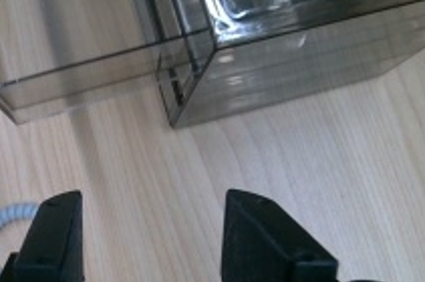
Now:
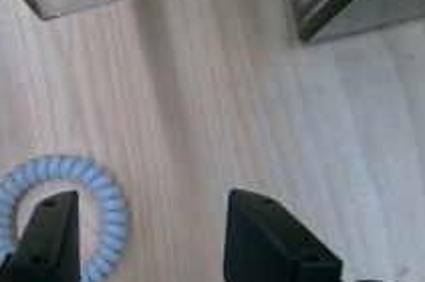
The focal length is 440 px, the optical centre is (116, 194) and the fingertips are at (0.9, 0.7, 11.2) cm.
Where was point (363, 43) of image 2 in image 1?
[208, 128]
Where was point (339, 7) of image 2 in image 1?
[185, 101]
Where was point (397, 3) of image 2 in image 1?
[223, 102]
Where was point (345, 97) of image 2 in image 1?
[201, 160]
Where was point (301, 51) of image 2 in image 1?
[172, 133]
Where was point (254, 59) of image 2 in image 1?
[144, 139]
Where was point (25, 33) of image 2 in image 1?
out of view
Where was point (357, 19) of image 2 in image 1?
[201, 112]
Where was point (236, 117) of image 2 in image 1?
[136, 175]
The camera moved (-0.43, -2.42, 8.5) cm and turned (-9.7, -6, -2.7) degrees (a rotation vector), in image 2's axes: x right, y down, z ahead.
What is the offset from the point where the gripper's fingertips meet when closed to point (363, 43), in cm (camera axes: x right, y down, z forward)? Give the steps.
Match in image 1: (208, 128)
Lens distortion: small
With the camera's turn undone = (208, 128) rotated by (9.7, 6, 2.7) degrees = (267, 52)
Parallax in x = 267 − 363 = -96 px
Pixels from centre = 267 − 116 = 151 px
Depth = (focal length × move right − pixels from centre × move ahead) ÷ parallax = (440 × (-0.43) − 151 × 8.5) ÷ (-96) = (-189.2 − 1283.5) ÷ (-96) = -1472.7 ÷ (-96) = 15.3 cm
Right of the camera = (x − centre x) × depth ÷ focal length = (363 − 116) × 15.3 ÷ 440 = 8.6 cm
Down from the camera = (y − centre y) × depth ÷ focal length = (43 − 194) × 15.3 ÷ 440 = -5.3 cm
Offset = (right, down, depth) − fingertips = (8.6, -5.3, 15.3) − (0.9, 0.7, 11.2) = (7.7, -6.0, 4.1) cm
Between the fingers? no
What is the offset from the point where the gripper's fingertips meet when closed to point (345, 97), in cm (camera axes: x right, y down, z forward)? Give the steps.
Match in image 1: (201, 160)
Lens distortion: small
With the camera's turn undone = (201, 160) rotated by (9.7, 6, 2.7) degrees = (257, 87)
Parallax in x = 257 − 345 = -88 px
Pixels from centre = 257 − 116 = 141 px
Depth = (focal length × move right − pixels from centre × move ahead) ÷ parallax = (440 × (-0.43) − 141 × 8.5) ÷ (-88) = (-189.2 − 1198.5) ÷ (-88) = -1387.7 ÷ (-88) = 15.8 cm
Right of the camera = (x − centre x) × depth ÷ focal length = (345 − 116) × 15.8 ÷ 440 = 8.2 cm
Down from the camera = (y − centre y) × depth ÷ focal length = (97 − 194) × 15.8 ÷ 440 = -3.5 cm
Offset = (right, down, depth) − fingertips = (8.2, -3.5, 15.8) − (0.9, 0.7, 11.2) = (7.3, -4.2, 4.6) cm
Between the fingers? no
